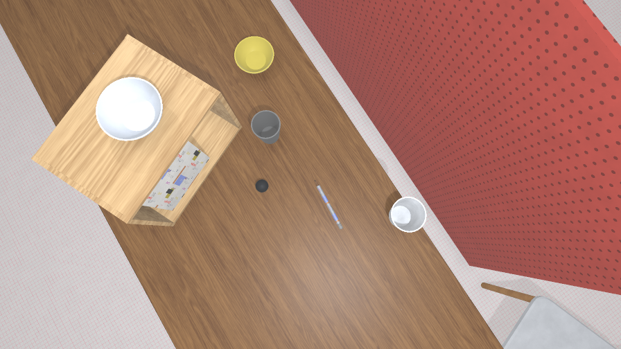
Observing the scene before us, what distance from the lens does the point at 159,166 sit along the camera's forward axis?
76.5cm

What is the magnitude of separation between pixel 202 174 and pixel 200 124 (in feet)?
0.459

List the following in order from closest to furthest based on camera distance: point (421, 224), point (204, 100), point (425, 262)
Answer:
point (204, 100) < point (421, 224) < point (425, 262)

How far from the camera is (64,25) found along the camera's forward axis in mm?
1092

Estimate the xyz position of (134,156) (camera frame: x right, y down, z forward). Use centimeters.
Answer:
(-36.1, -3.8, 76.8)

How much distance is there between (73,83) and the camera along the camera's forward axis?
1.064 meters

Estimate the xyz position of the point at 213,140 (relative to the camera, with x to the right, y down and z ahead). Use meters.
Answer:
(-0.265, -0.094, 1.029)

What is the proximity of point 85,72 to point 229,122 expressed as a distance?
0.445m

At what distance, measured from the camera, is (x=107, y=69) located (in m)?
0.797

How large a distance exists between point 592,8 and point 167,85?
2.370m

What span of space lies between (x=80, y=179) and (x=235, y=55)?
51.1cm

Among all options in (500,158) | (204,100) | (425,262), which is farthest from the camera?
(500,158)

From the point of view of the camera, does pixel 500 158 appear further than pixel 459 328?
Yes

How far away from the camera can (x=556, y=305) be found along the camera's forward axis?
4.508 feet

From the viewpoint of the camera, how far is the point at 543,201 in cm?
102.4

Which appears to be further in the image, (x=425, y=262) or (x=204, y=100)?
(x=425, y=262)

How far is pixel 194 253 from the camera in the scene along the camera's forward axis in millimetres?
991

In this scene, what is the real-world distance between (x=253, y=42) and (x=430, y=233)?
1295 mm

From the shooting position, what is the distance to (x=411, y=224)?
979 millimetres

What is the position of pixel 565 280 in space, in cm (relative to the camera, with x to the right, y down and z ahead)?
(77.7, 32.2, 114.3)

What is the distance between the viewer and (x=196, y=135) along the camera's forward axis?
103.1 centimetres

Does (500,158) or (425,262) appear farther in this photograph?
(500,158)

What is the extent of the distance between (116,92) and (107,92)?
17mm
